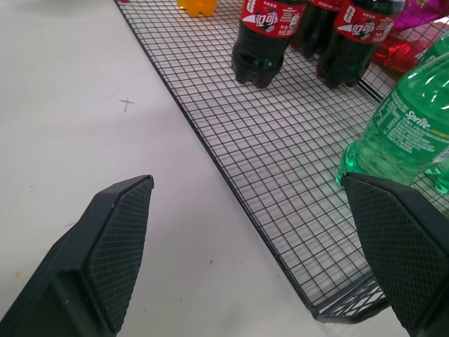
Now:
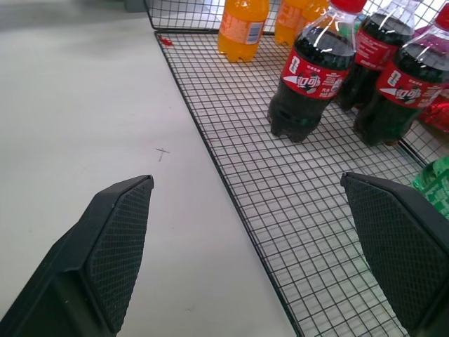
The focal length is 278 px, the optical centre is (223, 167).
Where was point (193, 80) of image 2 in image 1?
[154, 35]
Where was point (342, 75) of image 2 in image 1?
[298, 10]
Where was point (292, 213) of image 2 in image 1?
[261, 151]
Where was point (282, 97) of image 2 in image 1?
[243, 40]
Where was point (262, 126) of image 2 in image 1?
[227, 74]
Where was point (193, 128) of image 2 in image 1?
[158, 79]
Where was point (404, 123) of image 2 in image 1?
[362, 60]
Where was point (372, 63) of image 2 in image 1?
[329, 4]
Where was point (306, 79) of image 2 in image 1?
[264, 17]
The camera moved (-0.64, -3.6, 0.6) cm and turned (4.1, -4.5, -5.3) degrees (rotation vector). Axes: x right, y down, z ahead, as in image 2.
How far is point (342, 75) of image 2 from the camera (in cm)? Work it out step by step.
Same point in image 1: (298, 10)
Lens distortion: small
Without the rotation = (298, 10) rotated by (-4.1, 4.5, 5.3) degrees = (332, 40)
Disparity in y = 40 - 75 = -35 px
Pixels from centre = 40 - 167 = -127 px
Depth = (focal length * move down - pixels from centre * move ahead) / disparity = (278 * (-3.6) - (-127) * 0.6) / (-35) = (-1000.8 - (-76.2)) / (-35) = -924.6 / (-35) = 26.4 cm
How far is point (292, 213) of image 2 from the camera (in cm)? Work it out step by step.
Same point in image 1: (261, 151)
Lens distortion: small
Without the rotation = (261, 151) rotated by (-4.1, 4.5, 5.3) degrees = (284, 175)
Disparity in y = 175 - 213 = -38 px
Pixels from centre = 175 - 167 = 8 px
Depth = (focal length * move down - pixels from centre * move ahead) / disparity = (278 * (-3.6) - 8 * 0.6) / (-38) = (-1000.8 - 4.8) / (-38) = -1005.6 / (-38) = 26.5 cm
